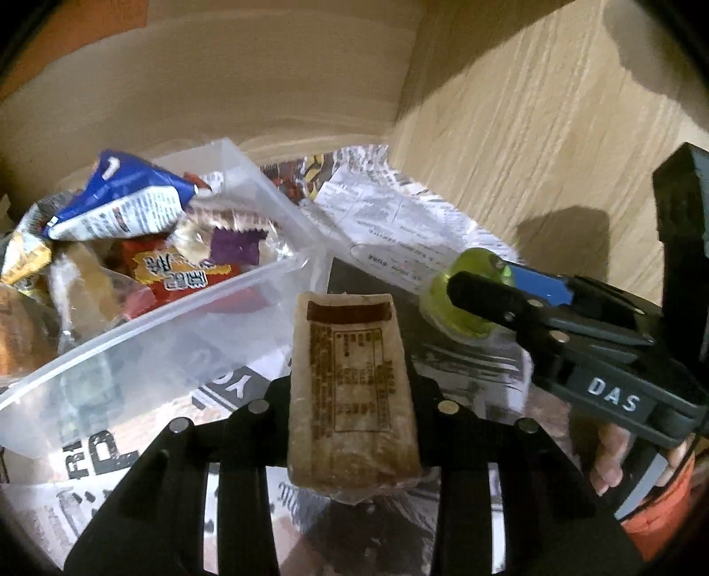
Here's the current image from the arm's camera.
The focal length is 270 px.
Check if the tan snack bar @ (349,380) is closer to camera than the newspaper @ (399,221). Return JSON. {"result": true}
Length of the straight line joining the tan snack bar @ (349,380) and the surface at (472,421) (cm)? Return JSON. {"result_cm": 4.2}
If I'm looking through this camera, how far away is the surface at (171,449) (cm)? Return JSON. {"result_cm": 5.7}
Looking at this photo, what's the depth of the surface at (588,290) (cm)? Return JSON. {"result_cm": 11.7}
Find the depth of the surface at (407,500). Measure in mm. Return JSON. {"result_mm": 105}
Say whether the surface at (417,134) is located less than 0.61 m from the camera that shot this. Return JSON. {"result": true}
